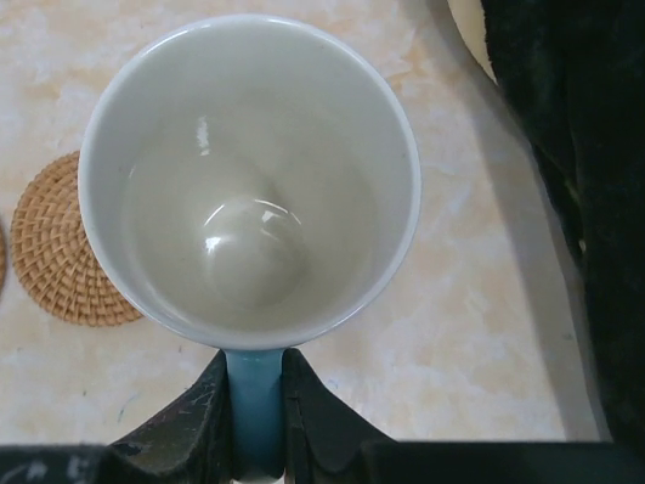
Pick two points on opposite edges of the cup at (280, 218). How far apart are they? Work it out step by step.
True size ≈ 7.7 cm
Edges: (139, 309), (412, 134)
Size in the image = sqrt((412 - 139)^2 + (309 - 134)^2) = 324 px
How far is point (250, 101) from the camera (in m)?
0.131
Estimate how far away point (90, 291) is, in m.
0.247
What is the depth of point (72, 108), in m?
0.268
